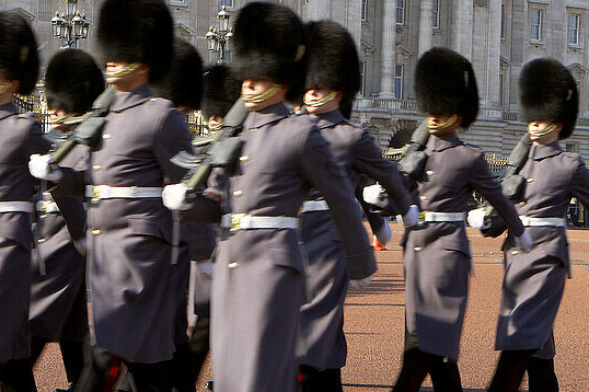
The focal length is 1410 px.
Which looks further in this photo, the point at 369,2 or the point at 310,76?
the point at 369,2

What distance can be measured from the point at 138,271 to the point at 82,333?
1175 millimetres

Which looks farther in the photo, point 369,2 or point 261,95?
point 369,2

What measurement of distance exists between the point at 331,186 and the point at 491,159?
144 feet

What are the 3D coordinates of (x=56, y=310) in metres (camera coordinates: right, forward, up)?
(-1.13, 6.63, -0.54)

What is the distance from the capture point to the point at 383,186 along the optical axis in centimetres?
685

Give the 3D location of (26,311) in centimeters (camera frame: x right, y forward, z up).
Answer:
(-122, 637, -53)

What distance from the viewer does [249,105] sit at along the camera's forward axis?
5.73 meters

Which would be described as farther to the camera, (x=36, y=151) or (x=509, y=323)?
(x=509, y=323)

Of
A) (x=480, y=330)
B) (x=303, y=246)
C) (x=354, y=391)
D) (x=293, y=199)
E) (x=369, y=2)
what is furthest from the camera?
(x=369, y=2)

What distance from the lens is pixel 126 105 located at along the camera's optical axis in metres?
6.04

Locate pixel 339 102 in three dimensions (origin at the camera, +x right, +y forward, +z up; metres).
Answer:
(0.24, 7.37, 0.49)

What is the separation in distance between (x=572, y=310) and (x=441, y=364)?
22.4 ft

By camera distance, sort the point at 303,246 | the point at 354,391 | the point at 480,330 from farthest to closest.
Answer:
the point at 480,330
the point at 354,391
the point at 303,246

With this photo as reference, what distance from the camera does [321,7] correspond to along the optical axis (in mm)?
55963

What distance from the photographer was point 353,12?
56.9 metres

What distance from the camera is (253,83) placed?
5.72 m

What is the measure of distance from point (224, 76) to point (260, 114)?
254 cm

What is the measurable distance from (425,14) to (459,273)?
5291cm

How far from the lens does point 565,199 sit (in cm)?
801

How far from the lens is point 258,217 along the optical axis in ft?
18.2

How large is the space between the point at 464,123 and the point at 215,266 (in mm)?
2634

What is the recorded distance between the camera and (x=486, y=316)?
13.1 metres
